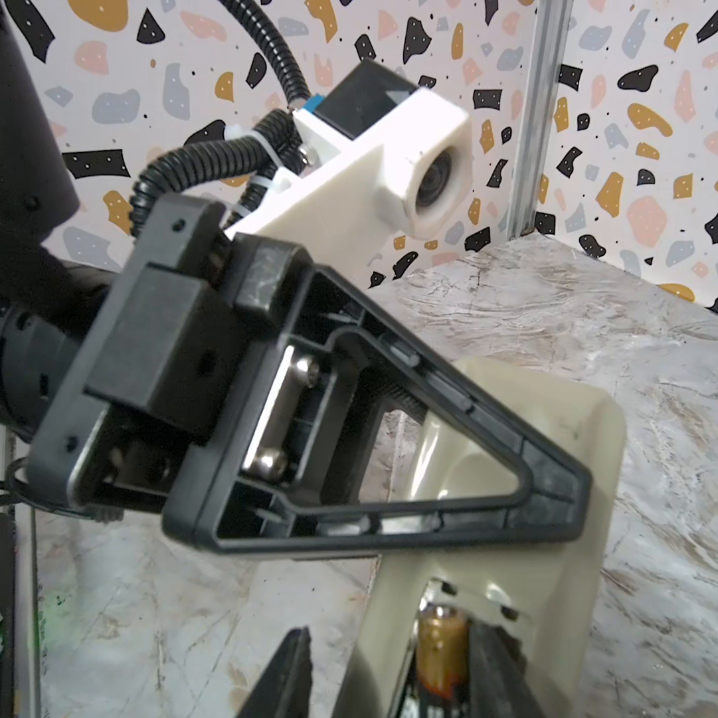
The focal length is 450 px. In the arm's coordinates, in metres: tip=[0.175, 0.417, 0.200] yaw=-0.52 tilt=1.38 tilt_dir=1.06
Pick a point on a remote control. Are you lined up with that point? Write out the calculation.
Remote control: pixel (534, 414)
Where the gripper would land, going straight down: (385, 664)
Gap right in the picture: about 0.038 m
Gap up in the picture: about 0.039 m
Picture right, in the arm's axes = (cos(yaw), sin(yaw)) = (cos(-0.52), sin(-0.52)) = (0.868, -0.497)
Picture up, in the arm's axes = (-sin(yaw), cos(yaw)) = (0.497, 0.868)
Move = gap right * picture right + gap up * picture up = 0.038 * (0.868, -0.497) + 0.039 * (0.497, 0.868) = (0.052, 0.015) m
New position = tip + move = (0.175, 0.417) + (0.052, 0.015) = (0.227, 0.432) m
Distance to move = sqrt(0.052^2 + 0.015^2) = 0.054 m
Lined up (within 0.02 m)? 0.054 >= 0.02, so no
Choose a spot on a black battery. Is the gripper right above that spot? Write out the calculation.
Black battery: pixel (441, 651)
Where the gripper would land, going straight down: (385, 664)
Gap right in the picture: about 0.012 m
Gap up in the picture: about -0.002 m
Picture right, in the arm's axes = (cos(yaw), sin(yaw)) = (cos(-0.52), sin(-0.52)) = (0.868, -0.497)
Picture up, in the arm's axes = (-sin(yaw), cos(yaw)) = (0.497, 0.868)
Move = gap right * picture right + gap up * picture up = 0.012 * (0.868, -0.497) + (-0.002) * (0.497, 0.868) = (0.009, -0.008) m
New position = tip + move = (0.175, 0.417) + (0.009, -0.008) = (0.184, 0.409) m
Distance to move = sqrt(0.009^2 + (-0.008)^2) = 0.012 m
Lined up (within 0.02 m)? 0.012 < 0.02, so yes
